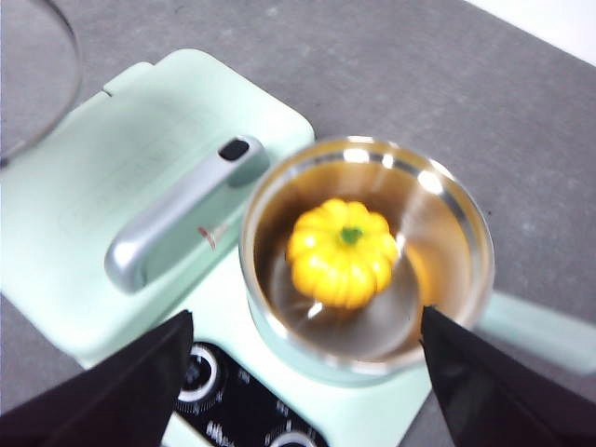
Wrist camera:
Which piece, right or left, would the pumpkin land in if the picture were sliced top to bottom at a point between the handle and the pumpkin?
right

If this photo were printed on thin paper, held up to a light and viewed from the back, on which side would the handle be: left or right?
right

